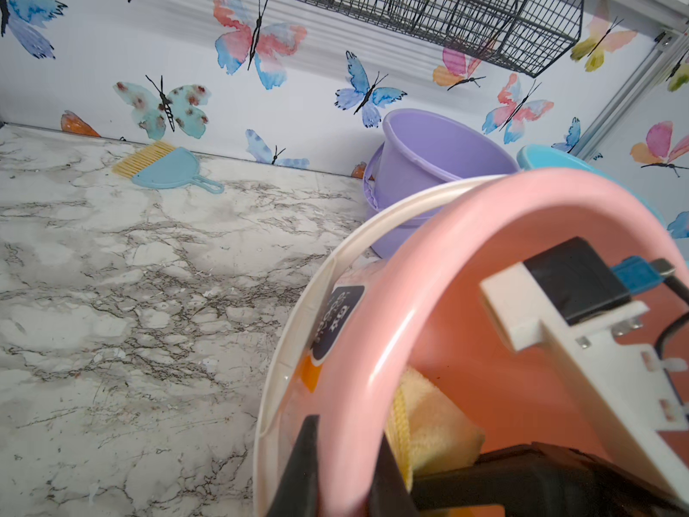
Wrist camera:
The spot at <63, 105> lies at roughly 478 millimeters from the camera.
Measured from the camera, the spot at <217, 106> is 527 millimeters away.
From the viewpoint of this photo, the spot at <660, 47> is 601 millimeters away.
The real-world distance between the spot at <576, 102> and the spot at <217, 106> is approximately 763 millimeters.
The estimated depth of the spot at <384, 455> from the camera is 64 millimeters.
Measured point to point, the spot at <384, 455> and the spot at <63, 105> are 698 millimeters apart.
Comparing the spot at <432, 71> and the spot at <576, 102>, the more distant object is the spot at <576, 102>.
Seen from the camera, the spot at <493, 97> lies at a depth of 623 millimeters.
